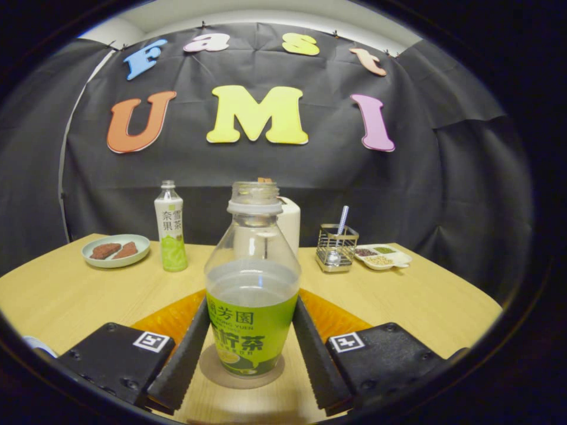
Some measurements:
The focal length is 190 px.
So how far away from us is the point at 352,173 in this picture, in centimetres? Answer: The point at 352,173 has a depth from the camera of 62.9cm.
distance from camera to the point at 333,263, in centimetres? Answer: Relative to the camera, the point at 333,263 sits at a depth of 39.5cm.
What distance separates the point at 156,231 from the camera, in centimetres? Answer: In this image, the depth of the point at 156,231 is roughly 53.4cm.
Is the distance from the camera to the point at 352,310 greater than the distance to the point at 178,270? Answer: No.
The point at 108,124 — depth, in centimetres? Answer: As far as I can tell, the point at 108,124 is 43.7cm from the camera.
